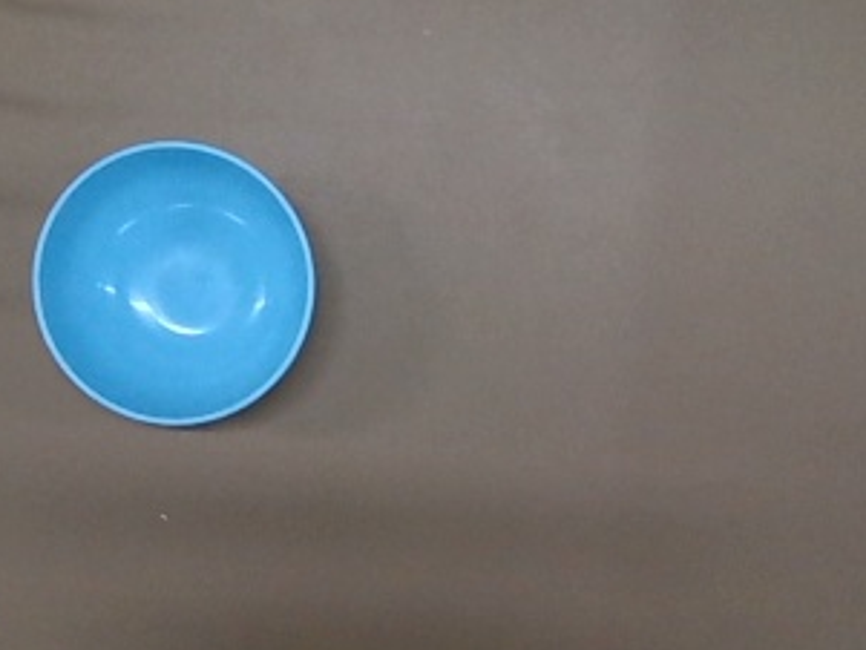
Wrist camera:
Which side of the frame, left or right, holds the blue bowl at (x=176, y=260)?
left
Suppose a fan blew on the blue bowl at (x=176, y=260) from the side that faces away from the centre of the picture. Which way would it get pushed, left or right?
right
